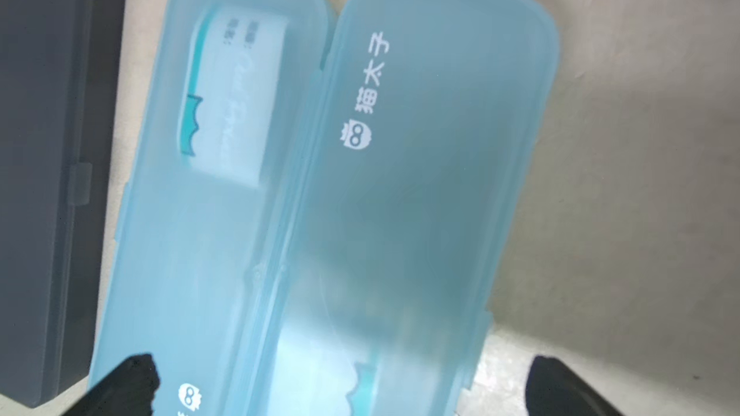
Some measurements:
(1) Gripper needs to face the outer teal case near x=418, y=205. What's the shift across and up/down?
Solution: Right 0.026 meters and up 0.014 meters.
(2) would 0.04 meters of forward travel leave the gripper short of the outer teal case near x=418, y=205
Return a boolean.
Solution: True
